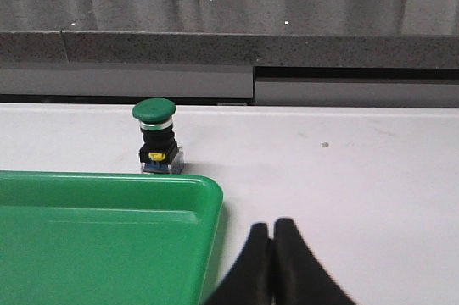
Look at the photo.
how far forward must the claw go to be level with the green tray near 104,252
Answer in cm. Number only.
17.8
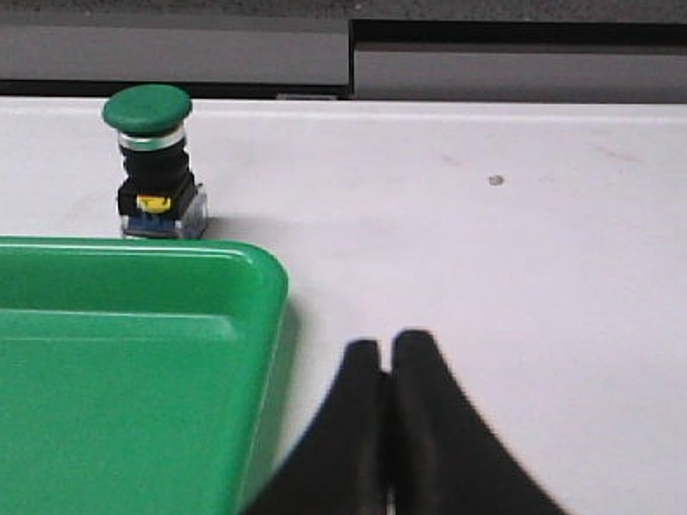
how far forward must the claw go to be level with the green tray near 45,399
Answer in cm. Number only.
17.9
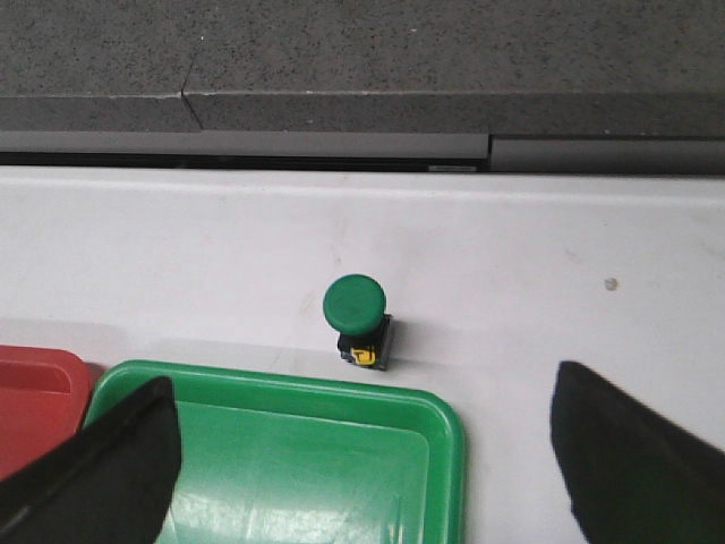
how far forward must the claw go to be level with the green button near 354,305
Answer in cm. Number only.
20.0
